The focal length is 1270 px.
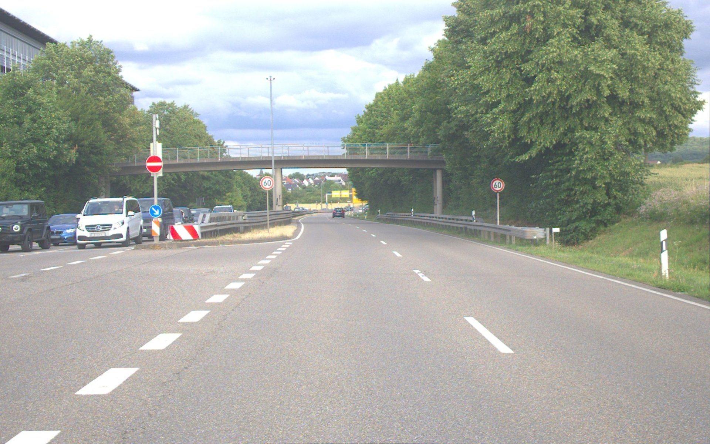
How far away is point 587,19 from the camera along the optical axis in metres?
46.3

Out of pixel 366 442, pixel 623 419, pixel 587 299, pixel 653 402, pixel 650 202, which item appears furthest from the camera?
pixel 650 202

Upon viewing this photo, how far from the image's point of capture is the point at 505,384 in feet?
34.9

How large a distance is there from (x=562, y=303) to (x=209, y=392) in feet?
33.1

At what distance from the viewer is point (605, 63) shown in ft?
149

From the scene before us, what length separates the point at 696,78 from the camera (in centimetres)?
4693

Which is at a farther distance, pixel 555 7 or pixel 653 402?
pixel 555 7

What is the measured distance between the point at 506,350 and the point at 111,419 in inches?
210

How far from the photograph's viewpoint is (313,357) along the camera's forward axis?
12402 millimetres

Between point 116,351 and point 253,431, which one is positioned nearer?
point 253,431

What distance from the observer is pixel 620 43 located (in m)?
48.3

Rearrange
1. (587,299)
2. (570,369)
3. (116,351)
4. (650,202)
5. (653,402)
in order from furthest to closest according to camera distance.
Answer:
1. (650,202)
2. (587,299)
3. (116,351)
4. (570,369)
5. (653,402)

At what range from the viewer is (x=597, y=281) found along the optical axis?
24930mm

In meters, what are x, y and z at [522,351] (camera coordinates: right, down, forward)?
(1.76, 1.37, 13.10)

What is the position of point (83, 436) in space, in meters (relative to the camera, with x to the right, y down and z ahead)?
(-1.75, 1.41, 8.23)

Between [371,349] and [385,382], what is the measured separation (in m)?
2.42

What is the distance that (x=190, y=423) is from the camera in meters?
8.67

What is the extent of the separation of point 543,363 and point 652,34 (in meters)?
39.7

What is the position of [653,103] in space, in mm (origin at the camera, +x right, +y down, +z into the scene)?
(11190, -4187, 47061)

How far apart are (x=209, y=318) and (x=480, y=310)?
4.00m

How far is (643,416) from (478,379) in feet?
7.12

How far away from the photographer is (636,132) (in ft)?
153
